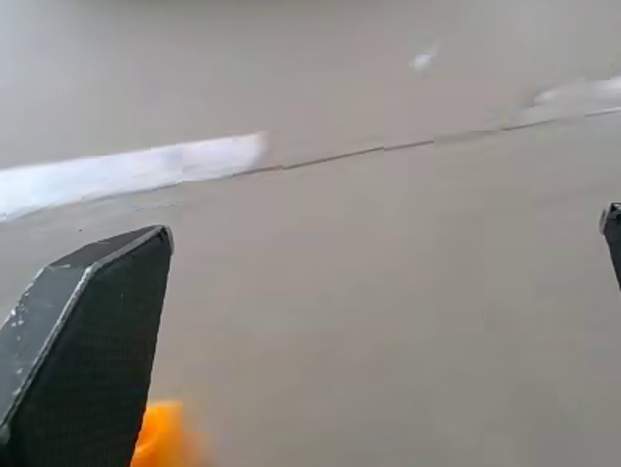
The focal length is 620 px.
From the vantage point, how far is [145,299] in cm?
9.0

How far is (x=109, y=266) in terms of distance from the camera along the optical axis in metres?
0.079

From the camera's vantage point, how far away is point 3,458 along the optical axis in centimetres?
5.8

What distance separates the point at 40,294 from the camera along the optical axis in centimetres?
7.1

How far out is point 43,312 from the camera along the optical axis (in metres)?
0.068

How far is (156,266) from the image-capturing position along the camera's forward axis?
9.6 centimetres

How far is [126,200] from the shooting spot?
8.96 inches

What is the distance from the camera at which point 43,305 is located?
0.069m

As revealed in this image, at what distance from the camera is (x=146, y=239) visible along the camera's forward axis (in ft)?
0.307
